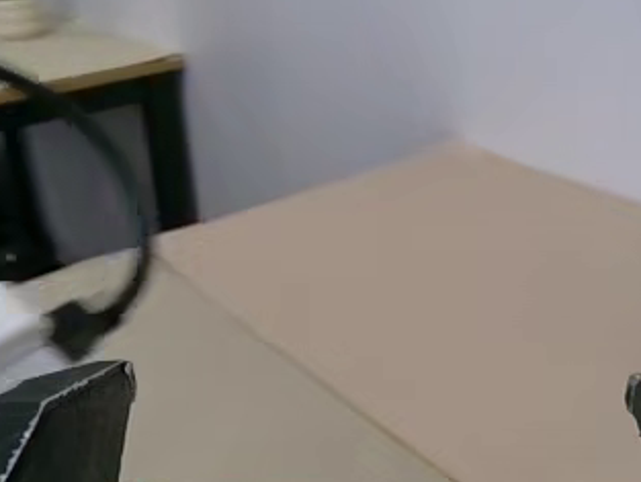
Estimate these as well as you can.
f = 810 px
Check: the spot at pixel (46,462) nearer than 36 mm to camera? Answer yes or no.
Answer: no
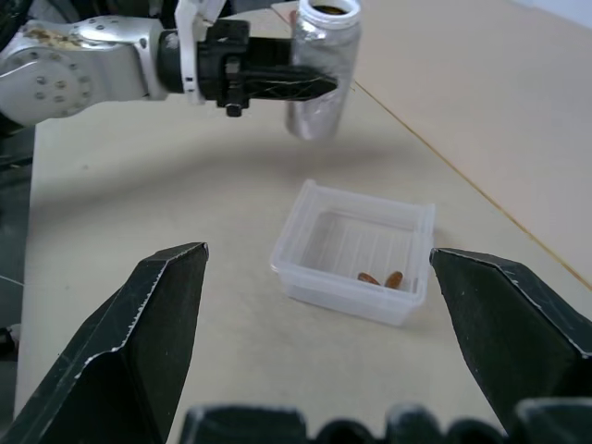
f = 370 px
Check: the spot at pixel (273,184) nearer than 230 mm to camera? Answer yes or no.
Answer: no
